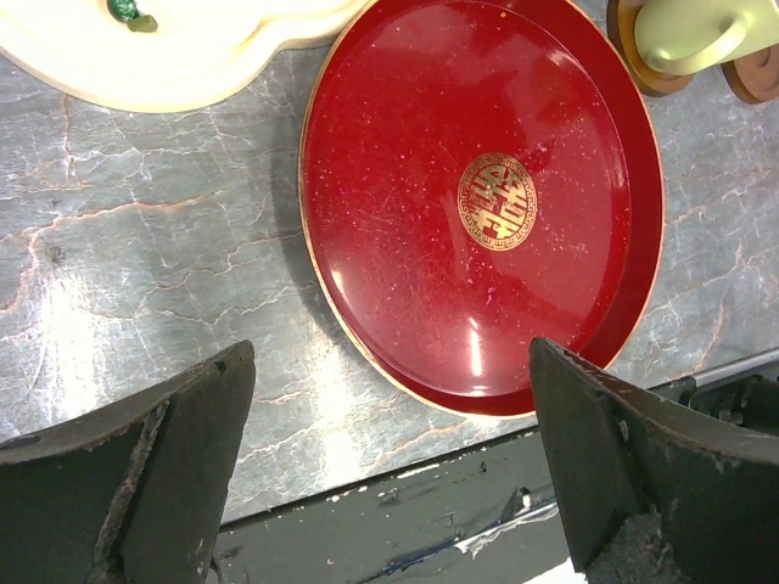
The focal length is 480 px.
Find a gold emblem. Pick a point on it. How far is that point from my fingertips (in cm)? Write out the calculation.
Where the fingertips would meet: pixel (390, 356), depth ≈ 14.9 cm
Gold emblem: pixel (496, 195), depth ≈ 34.2 cm
Forward = object depth − fingertip depth = 34.2 − 14.9 = 19.3 cm
Right of the fingertips ≈ 7.3 cm
Down from the fingertips ≈ -9.0 cm
Total distance = √(forward² + right² + down²) = √(19.3² + 7.3² + (-9.0)²) = 22.5 cm
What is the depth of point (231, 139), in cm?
26.7
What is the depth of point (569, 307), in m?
0.38
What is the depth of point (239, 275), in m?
0.27
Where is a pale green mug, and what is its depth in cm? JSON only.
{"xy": [685, 37], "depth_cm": 35.4}
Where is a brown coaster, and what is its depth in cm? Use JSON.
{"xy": [655, 84], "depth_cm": 40.5}
